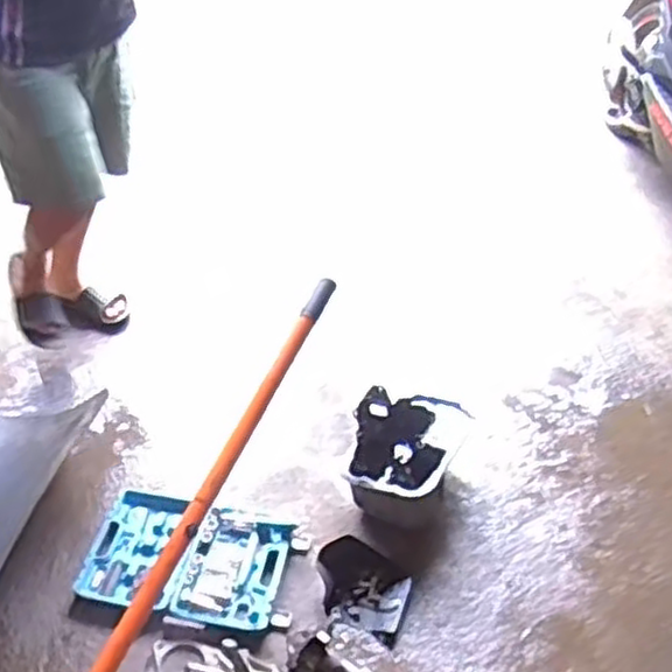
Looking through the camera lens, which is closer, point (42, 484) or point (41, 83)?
point (41, 83)

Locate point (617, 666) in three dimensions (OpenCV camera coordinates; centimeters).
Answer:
(51.5, 60.7, 158.1)

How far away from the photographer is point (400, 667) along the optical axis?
1.54 meters

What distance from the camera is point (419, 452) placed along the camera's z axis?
6.226 ft

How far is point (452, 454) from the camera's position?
1.91m

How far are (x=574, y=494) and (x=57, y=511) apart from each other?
45.36 inches

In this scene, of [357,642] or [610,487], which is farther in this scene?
[610,487]

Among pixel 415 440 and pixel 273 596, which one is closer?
pixel 273 596

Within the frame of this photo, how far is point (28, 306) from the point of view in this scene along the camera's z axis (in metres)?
2.17

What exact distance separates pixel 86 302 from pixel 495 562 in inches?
50.67

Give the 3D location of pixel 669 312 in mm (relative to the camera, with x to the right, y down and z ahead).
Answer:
(971, -71, 2507)

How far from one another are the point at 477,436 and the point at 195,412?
697mm

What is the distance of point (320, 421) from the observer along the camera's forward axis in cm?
202.7

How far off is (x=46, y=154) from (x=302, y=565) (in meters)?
1.03

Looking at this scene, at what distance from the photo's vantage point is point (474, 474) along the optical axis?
6.352ft

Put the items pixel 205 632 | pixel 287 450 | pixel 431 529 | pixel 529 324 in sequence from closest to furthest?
1. pixel 205 632
2. pixel 431 529
3. pixel 287 450
4. pixel 529 324

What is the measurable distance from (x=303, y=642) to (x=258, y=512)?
365 mm

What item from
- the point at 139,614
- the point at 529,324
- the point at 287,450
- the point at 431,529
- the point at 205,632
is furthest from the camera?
the point at 529,324

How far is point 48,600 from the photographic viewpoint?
1649 mm

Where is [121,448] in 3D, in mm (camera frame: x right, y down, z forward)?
(-512, 269, 1981)

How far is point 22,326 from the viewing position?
7.083 feet

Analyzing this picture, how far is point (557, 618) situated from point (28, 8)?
1.58 m

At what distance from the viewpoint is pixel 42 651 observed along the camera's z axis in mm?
1553
